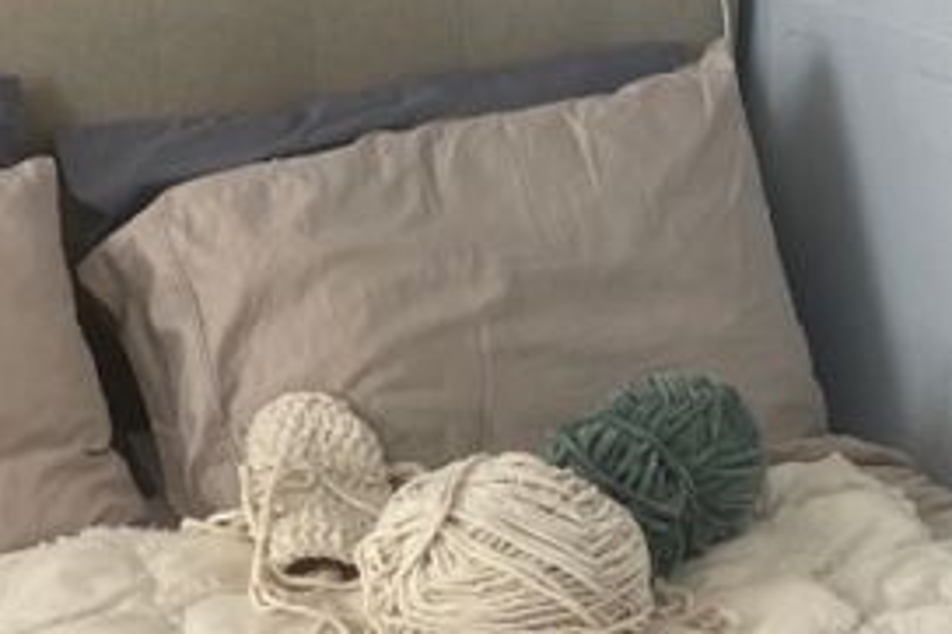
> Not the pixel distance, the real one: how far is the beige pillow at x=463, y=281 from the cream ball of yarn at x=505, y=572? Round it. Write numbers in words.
Forty-three centimetres.
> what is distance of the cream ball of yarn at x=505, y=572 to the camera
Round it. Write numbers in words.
Three hundred twenty-four centimetres.
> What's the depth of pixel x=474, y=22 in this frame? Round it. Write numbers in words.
Three hundred eighty-six centimetres.
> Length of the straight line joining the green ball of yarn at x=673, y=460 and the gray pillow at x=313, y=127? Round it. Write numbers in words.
Fifty-one centimetres.
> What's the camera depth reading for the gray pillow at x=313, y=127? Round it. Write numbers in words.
Three hundred sixty-seven centimetres.
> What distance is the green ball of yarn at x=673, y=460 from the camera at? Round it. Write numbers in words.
Three hundred forty-one centimetres.
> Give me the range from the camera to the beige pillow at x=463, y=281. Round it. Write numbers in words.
Three hundred fifty-seven centimetres.
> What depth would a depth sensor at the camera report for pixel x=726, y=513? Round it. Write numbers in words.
Three hundred forty-seven centimetres.
